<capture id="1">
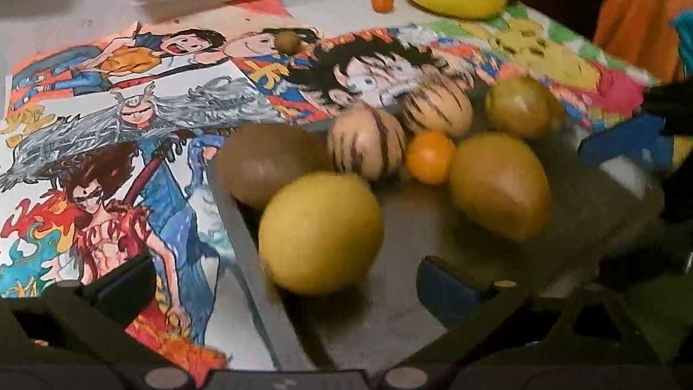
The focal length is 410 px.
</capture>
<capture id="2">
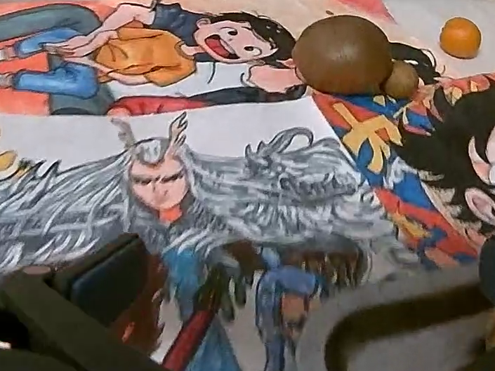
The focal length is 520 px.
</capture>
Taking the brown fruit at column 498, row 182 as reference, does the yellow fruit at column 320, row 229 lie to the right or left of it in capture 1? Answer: left
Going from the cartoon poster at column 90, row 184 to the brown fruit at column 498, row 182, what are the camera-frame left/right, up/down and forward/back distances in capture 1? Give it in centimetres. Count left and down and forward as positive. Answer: -25, 0, -5
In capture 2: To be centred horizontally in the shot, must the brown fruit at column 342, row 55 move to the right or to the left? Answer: left
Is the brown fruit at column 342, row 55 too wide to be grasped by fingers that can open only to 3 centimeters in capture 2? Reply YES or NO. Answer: YES
